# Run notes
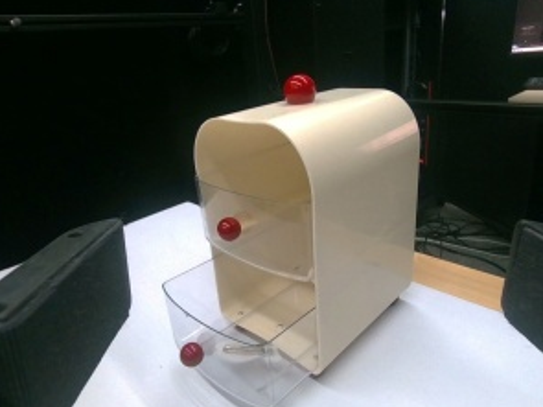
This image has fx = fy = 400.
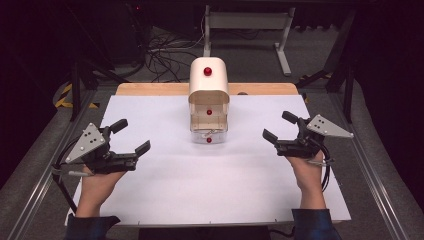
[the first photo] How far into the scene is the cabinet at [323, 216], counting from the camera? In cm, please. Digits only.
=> 26.7
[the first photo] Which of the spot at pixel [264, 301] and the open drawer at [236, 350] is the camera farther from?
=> spot at pixel [264, 301]
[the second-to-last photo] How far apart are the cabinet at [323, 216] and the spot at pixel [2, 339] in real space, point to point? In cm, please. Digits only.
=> 22.9
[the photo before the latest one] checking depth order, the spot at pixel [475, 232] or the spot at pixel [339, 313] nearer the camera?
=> spot at pixel [339, 313]
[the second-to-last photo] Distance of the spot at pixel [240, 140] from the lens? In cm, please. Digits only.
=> 35.5
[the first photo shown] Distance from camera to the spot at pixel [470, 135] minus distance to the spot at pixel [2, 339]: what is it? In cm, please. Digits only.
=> 186.2
